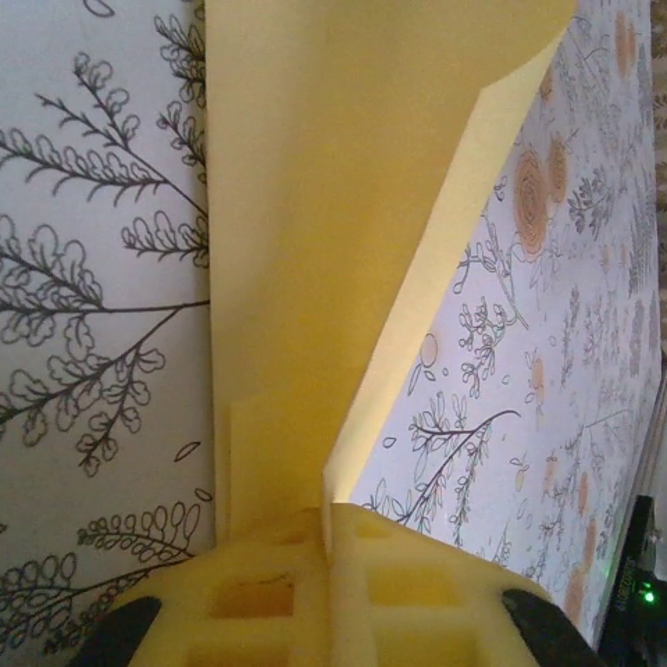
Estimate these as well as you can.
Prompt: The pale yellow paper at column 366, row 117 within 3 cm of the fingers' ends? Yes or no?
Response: No

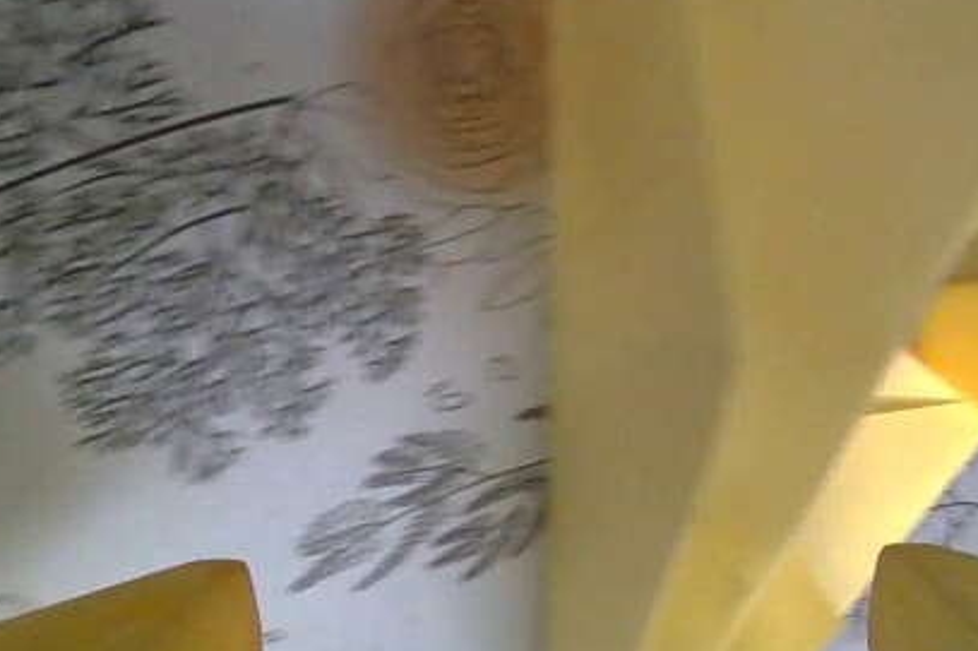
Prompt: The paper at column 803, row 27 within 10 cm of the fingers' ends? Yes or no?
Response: Yes

